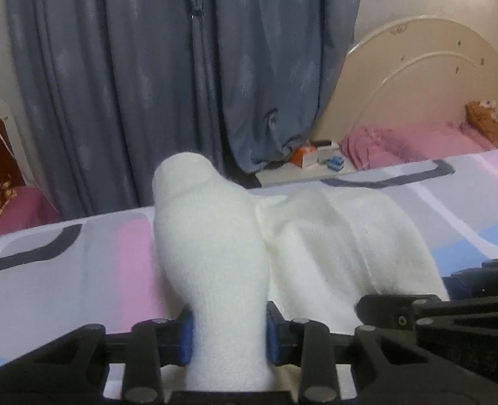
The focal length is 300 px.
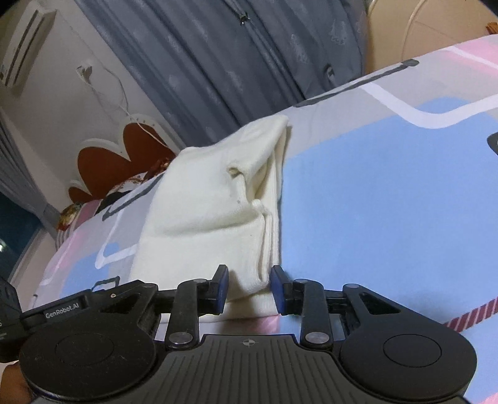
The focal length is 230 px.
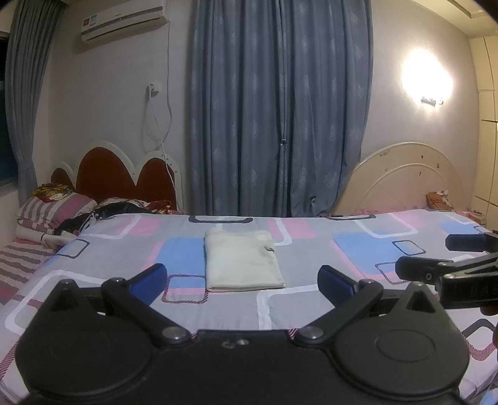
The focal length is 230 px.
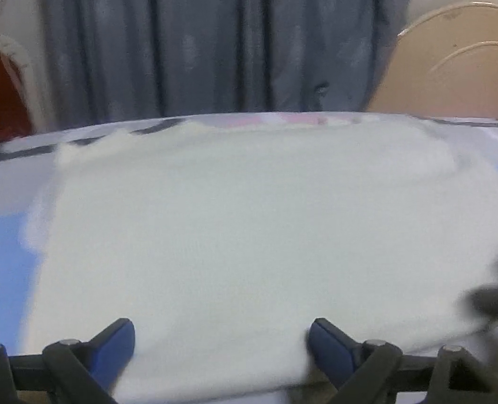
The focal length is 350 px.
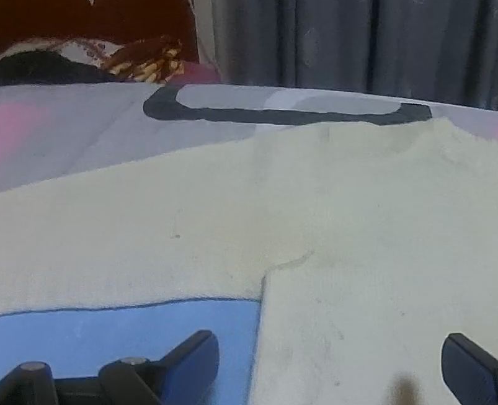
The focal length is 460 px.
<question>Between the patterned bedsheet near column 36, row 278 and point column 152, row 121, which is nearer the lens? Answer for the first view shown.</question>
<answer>Going with the patterned bedsheet near column 36, row 278.</answer>
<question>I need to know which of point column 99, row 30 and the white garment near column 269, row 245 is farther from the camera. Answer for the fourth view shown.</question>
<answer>Point column 99, row 30 is deeper.</answer>
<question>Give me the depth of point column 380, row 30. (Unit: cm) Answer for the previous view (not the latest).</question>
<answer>It's 108.7 cm away.</answer>
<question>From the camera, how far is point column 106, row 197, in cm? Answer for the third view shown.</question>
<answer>Maybe 165.2 cm.</answer>
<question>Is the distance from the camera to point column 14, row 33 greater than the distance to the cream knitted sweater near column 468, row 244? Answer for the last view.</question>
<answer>yes</answer>
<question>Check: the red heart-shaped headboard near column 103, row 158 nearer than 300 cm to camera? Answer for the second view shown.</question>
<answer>yes</answer>
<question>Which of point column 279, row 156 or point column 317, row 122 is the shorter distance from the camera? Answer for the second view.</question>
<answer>Pretty sure it's point column 279, row 156.</answer>
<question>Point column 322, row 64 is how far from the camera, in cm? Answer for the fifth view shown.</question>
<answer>112.8 cm or so.</answer>
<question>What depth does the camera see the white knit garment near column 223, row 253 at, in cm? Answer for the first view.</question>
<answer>The white knit garment near column 223, row 253 sits about 14.8 cm away.</answer>
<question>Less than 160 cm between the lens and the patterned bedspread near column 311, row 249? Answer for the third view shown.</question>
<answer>yes</answer>
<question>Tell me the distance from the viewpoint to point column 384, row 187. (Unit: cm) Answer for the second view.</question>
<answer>Depth: 15.1 cm.</answer>
